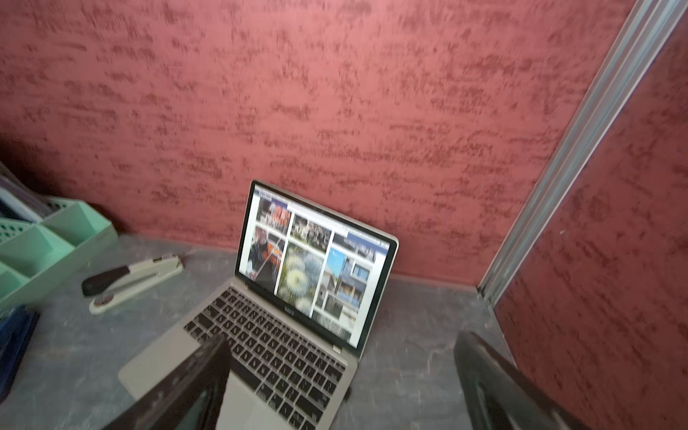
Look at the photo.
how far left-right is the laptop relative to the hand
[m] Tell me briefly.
About 0.087 m to the left.
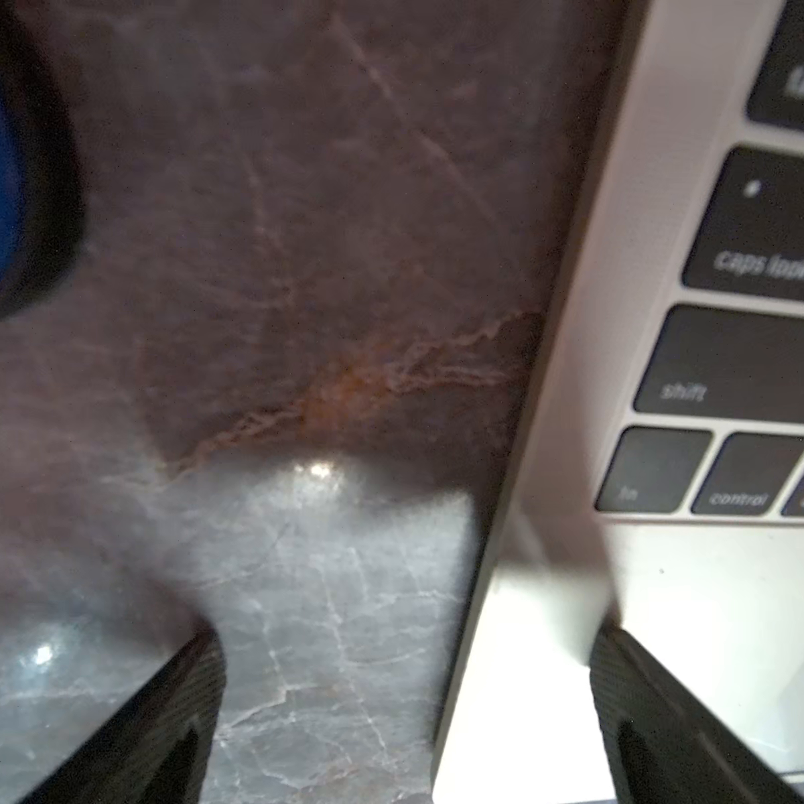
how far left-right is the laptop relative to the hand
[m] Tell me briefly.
About 0.067 m to the right.
